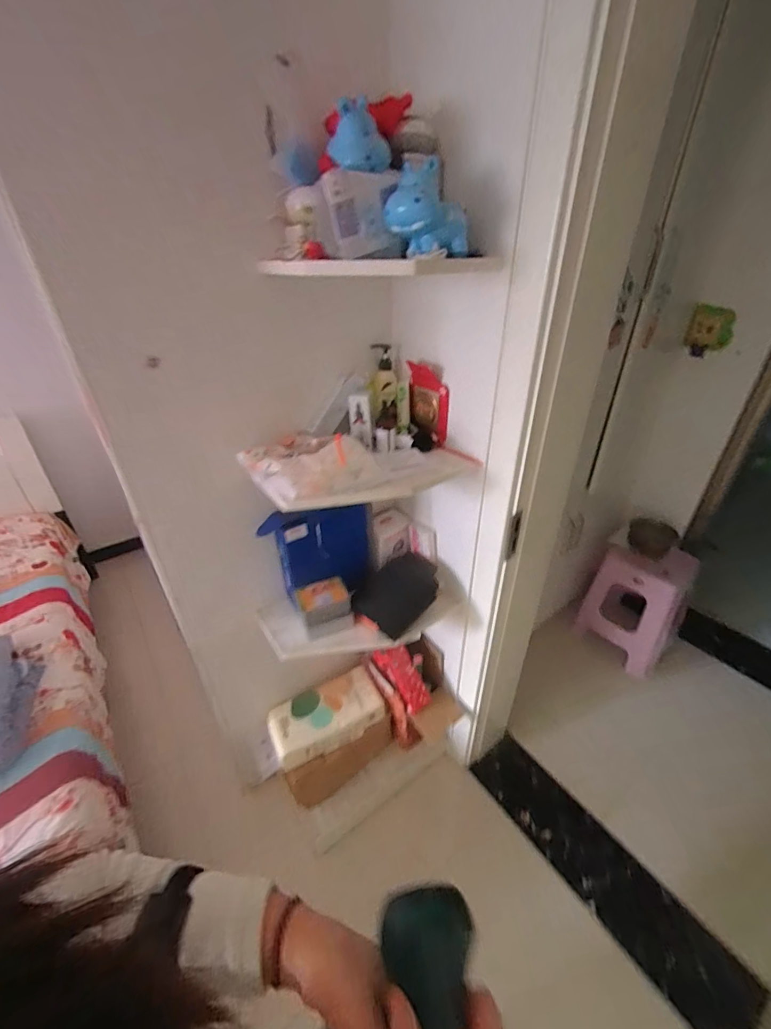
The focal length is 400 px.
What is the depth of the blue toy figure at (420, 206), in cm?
58.0
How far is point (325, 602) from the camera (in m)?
0.947
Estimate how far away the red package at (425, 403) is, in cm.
89.3
